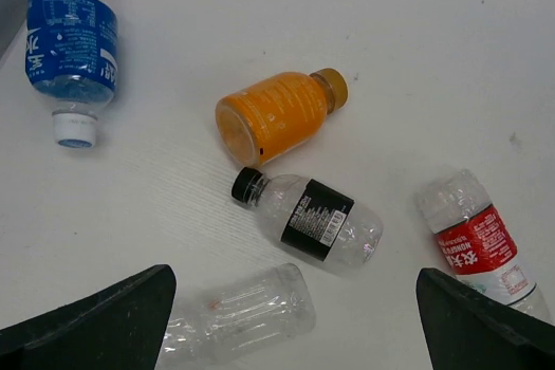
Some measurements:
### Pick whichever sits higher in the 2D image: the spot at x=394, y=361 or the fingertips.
The fingertips are higher in the 2D image.

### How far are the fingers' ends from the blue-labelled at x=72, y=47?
That's about 28.5 cm.

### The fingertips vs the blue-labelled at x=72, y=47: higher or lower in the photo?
In the photo, the fingertips appear lower than the blue-labelled at x=72, y=47.

